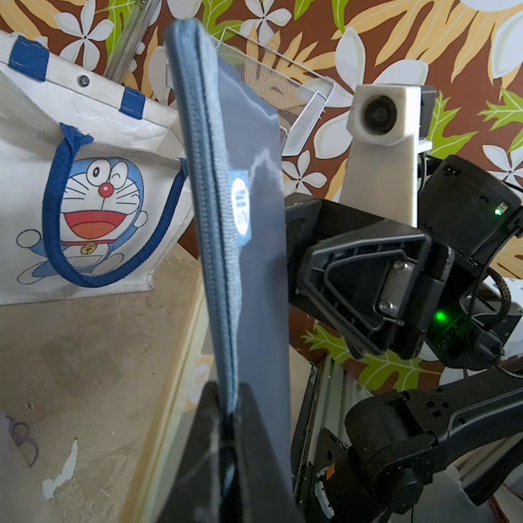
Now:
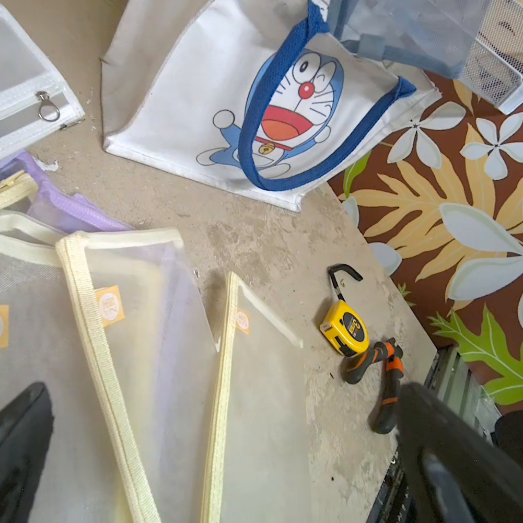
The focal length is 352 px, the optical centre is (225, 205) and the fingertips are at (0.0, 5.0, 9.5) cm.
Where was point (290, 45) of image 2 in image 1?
[59, 162]
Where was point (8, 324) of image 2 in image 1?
out of view
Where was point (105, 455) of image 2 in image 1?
out of view
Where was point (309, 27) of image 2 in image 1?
[70, 144]
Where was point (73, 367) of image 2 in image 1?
out of view
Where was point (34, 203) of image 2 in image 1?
out of view
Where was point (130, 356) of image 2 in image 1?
out of view
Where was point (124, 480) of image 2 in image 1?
out of view
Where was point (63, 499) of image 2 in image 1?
out of view
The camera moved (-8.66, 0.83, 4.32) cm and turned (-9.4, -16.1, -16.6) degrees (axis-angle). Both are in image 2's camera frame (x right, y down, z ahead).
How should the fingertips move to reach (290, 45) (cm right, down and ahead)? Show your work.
In image 1: (59, 162)
Lens distortion: small
Without the rotation = (59, 162) rotated by (9.4, 16.1, 16.6) degrees = (189, 77)
Disparity in x = 189 - 290 = -101 px
Pixels from centre = 189 - 225 = -36 px
Depth = (focal length * move right - pixels from centre * move ahead) / disparity = (352 * (-8.66) - (-36) * 4.32) / (-101) = (-3048.32 - (-155.52)) / (-101) = -2892.8 / (-101) = 28.6 cm
Right of the camera ~ 5.3 cm
Down from the camera ~ -12.3 cm
Offset = (right, down, depth) - fingertips = (5.3, -12.3, 28.6) - (0.0, 5.0, 9.5) = (5.3, -17.3, 19.1) cm
Between the fingers? no
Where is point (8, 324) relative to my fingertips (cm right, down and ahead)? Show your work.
In image 1: out of view, so can't triangulate
Estimated depth ~ 17.8 cm
Right of the camera ~ -11.0 cm
Down from the camera ~ 5.6 cm
Offset = (right, down, depth) - fingertips = (-11.0, 5.6, 17.8) - (0.0, 5.0, 9.5) = (-11.0, 0.6, 8.3) cm
Between the fingers? no
